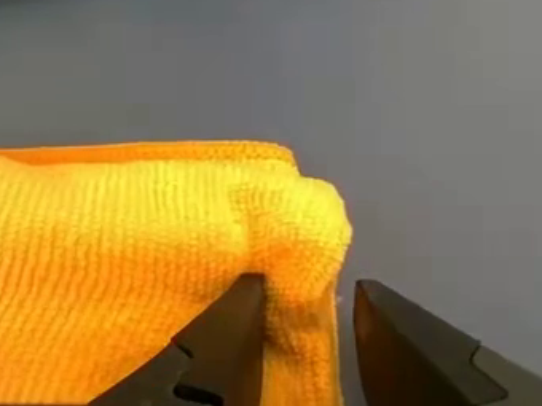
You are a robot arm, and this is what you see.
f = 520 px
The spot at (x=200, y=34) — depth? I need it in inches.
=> Somewhere near 6.4 in.
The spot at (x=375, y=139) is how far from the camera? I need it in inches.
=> Close to 5.5 in.
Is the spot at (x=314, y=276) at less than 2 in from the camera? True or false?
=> false
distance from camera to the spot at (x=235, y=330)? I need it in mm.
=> Somewhere near 77 mm.
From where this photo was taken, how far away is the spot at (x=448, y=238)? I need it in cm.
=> About 12.6 cm.
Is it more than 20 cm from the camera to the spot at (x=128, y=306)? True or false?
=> false
